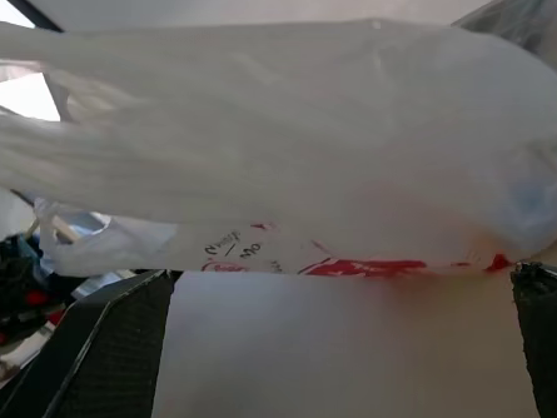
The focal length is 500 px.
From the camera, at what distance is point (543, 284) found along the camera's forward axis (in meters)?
0.089

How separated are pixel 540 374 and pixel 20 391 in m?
0.085

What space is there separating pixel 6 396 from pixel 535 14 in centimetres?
52.1

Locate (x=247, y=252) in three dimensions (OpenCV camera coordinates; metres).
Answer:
(-0.015, 0.021, 0.243)

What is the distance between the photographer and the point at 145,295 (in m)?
0.089

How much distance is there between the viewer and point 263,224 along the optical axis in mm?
216

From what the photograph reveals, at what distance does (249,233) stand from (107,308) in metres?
0.153

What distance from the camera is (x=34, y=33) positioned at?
173 millimetres

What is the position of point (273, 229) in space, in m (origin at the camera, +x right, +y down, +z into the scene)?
(-0.002, 0.009, 0.220)

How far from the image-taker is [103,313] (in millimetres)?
73

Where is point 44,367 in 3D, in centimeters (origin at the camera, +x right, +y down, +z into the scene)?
(-3.1, 2.1, 6.5)

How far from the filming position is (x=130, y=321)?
0.264 feet

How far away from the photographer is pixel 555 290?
0.084m

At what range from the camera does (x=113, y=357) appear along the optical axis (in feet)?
0.238

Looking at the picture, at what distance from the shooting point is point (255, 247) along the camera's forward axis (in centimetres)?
23.8
